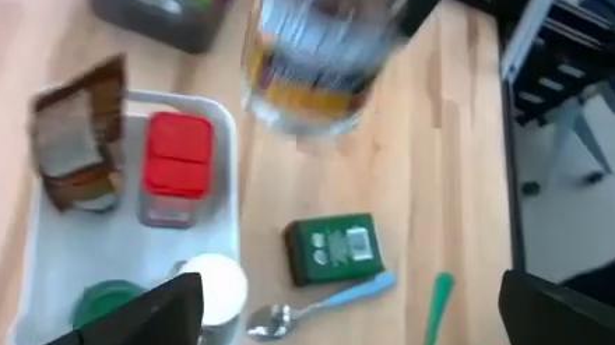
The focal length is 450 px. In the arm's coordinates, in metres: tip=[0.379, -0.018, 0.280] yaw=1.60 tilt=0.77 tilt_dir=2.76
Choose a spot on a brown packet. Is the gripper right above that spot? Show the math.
Brown packet: pixel (77, 144)
Where the gripper would land: (211, 342)
Offset right in the picture ≈ -0.102 m
Offset up in the picture ≈ 0.132 m
Picture right, in the arm's axes = (cos(yaw), sin(yaw)) = (cos(1.60), sin(1.60)) = (-0.029, 1.000)
Picture up, in the arm's axes = (-sin(yaw), cos(yaw)) = (-1.000, -0.029)
Move = offset right × picture right + offset up × picture up = -0.102 × (-0.029, 1.000) + 0.132 × (-1.000, -0.029) = (-0.129, -0.106) m
New position = tip + move = (0.379, -0.018) + (-0.129, -0.106) = (0.250, -0.124) m
Distance to move = √((-0.129)² + (-0.106)²) = 0.167 m
Lined up (within 0.02 m)? 0.167 ≥ 0.02, so no
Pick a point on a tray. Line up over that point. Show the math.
Tray: pixel (99, 257)
Where the gripper would land: (211, 342)
Offset right in the picture ≈ -0.081 m
Offset up in the picture ≈ 0.067 m
Picture right, in the arm's axes = (cos(yaw), sin(yaw)) = (cos(1.60), sin(1.60)) = (-0.029, 1.000)
Picture up, in the arm's axes = (-sin(yaw), cos(yaw)) = (-1.000, -0.029)
Move = offset right × picture right + offset up × picture up = -0.081 × (-0.029, 1.000) + 0.067 × (-1.000, -0.029) = (-0.065, -0.083) m
New position = tip + move = (0.379, -0.018) + (-0.065, -0.083) = (0.314, -0.101) m
Distance to move = √((-0.065)² + (-0.083)²) = 0.105 m
Lined up already (within 0.02 m)? 0.105 ≥ 0.02, so no
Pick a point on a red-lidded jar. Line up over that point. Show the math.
Red-lidded jar: pixel (178, 165)
Where the gripper would land: (211, 342)
Offset right in the picture ≈ -0.034 m
Offset up in the picture ≈ 0.119 m
Picture right, in the arm's axes = (cos(yaw), sin(yaw)) = (cos(1.60), sin(1.60)) = (-0.029, 1.000)
Picture up, in the arm's axes = (-sin(yaw), cos(yaw)) = (-1.000, -0.029)
Move = offset right × picture right + offset up × picture up = -0.034 × (-0.029, 1.000) + 0.119 × (-1.000, -0.029) = (-0.118, -0.037) m
New position = tip + move = (0.379, -0.018) + (-0.118, -0.037) = (0.261, -0.055) m
Distance to move = √((-0.118)² + (-0.037)²) = 0.124 m
Lined up already (within 0.02 m)? 0.124 ≥ 0.02, so no
